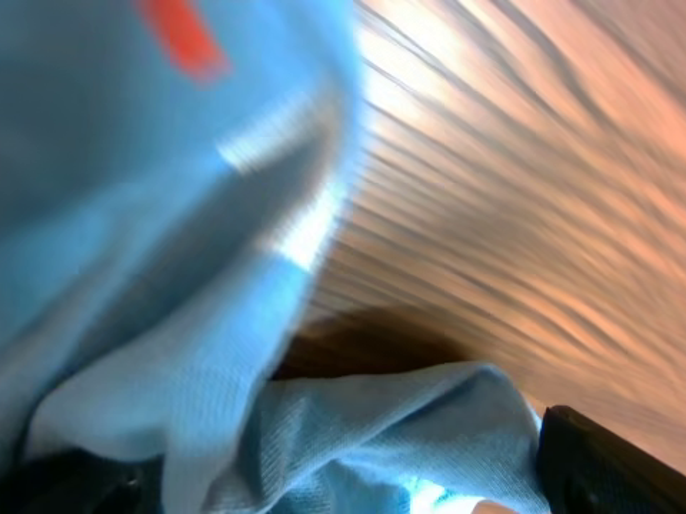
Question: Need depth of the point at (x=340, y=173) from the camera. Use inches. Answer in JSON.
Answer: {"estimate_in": 3.3}

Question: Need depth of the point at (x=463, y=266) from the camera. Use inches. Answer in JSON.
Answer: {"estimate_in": 3.9}

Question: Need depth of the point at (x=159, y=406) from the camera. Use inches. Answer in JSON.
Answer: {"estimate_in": 3.1}

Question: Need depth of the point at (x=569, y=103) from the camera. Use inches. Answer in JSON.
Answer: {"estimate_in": 3.6}

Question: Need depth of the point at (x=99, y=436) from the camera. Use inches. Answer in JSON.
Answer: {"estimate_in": 2.9}

